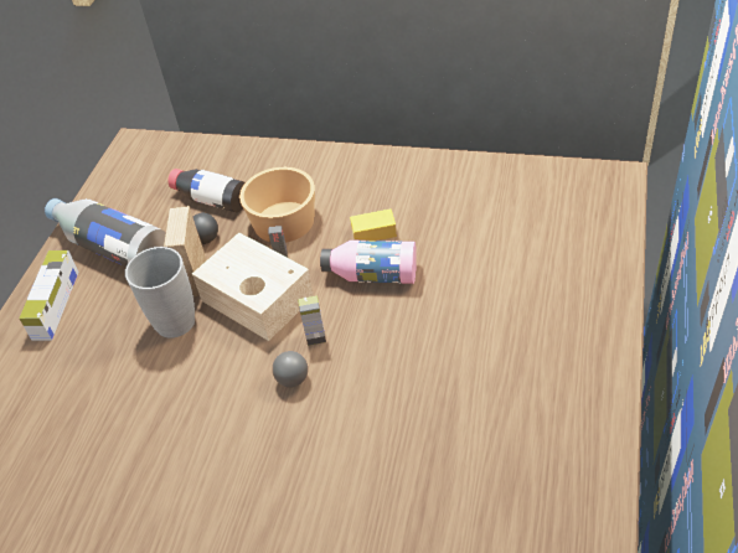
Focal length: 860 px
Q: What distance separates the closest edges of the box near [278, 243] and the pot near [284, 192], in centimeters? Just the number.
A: 1.3
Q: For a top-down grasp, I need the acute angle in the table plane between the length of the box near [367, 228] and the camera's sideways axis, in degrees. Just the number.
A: 10
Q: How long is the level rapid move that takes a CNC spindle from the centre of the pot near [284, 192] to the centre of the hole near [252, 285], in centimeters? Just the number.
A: 16.7
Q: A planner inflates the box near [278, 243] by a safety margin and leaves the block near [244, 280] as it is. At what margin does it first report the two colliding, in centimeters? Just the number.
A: 2.0
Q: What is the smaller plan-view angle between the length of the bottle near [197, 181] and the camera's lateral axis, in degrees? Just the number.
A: 26
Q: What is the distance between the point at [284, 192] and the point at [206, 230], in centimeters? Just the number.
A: 12.8
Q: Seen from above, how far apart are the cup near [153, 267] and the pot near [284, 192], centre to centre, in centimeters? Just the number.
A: 21.5
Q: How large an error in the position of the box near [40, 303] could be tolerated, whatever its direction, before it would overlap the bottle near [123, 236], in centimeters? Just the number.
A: 2.5
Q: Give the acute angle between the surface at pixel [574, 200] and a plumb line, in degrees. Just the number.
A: 90
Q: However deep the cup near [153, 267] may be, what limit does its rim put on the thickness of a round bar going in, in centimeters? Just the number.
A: 6.5
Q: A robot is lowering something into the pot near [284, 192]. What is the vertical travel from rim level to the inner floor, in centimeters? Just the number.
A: 5.4
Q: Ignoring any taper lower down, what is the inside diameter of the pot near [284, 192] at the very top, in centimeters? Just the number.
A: 9.1
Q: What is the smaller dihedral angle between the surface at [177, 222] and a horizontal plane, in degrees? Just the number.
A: 0
